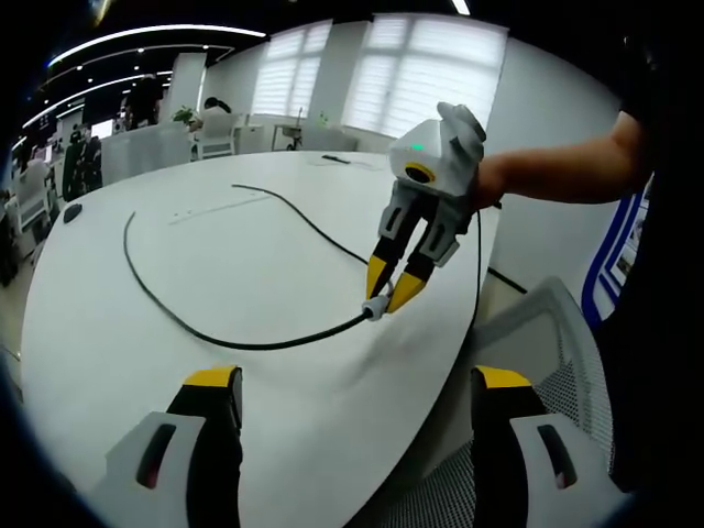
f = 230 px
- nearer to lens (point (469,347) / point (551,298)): Point (551,298).
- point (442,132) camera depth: 15.4 centimeters.
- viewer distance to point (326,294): 34.3 centimeters.
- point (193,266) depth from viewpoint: 31.3 centimeters.
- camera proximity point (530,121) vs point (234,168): Point (234,168).
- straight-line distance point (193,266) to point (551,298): 53.3 centimeters.
